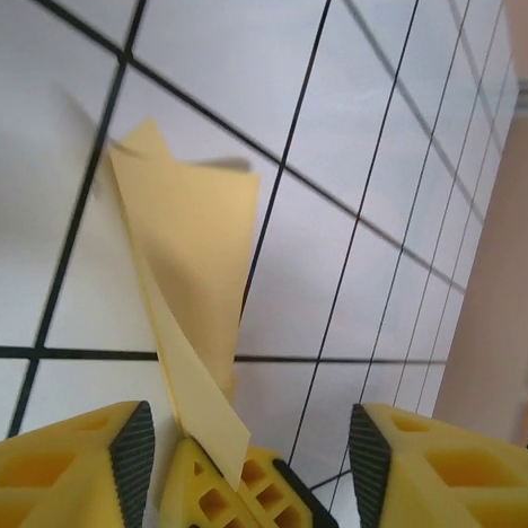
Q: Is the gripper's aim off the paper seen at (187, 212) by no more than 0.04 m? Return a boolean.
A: True
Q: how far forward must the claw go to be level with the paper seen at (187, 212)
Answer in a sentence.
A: The along-axis distance from the fingertips to the paper seen at (187, 212) works out to 10.1 cm.
